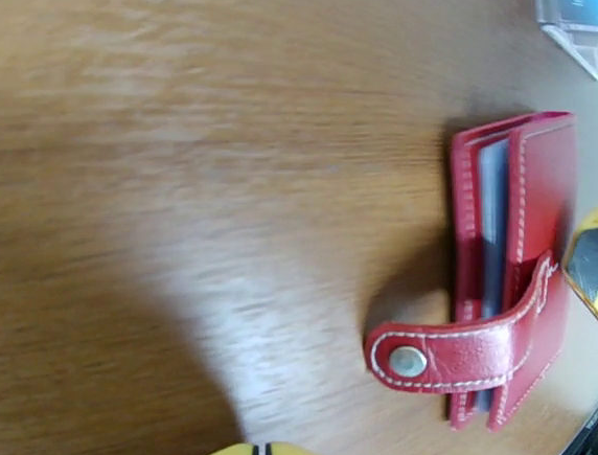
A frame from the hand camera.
Operator: How far is the round metal snap at 410,361 from where the picture was taken? Round it. Tell me briefly.
Robot: Looks like 10 cm.
Operator: distance from camera to the card holder at 539,220? Round it. Tell me briefly.
Robot: About 12 cm.
Operator: Is the spot at pixel 111,394 located more distant from the camera compared to the spot at pixel 315,229? (yes/no)
Robot: no
